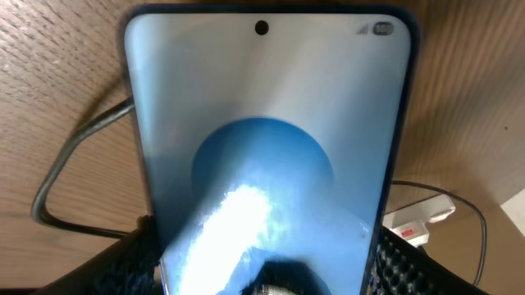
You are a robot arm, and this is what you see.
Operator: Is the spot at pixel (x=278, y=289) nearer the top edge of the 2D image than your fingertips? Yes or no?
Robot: no
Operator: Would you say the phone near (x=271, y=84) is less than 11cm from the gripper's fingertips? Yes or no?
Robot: yes
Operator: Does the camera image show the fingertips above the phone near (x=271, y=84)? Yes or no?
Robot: no
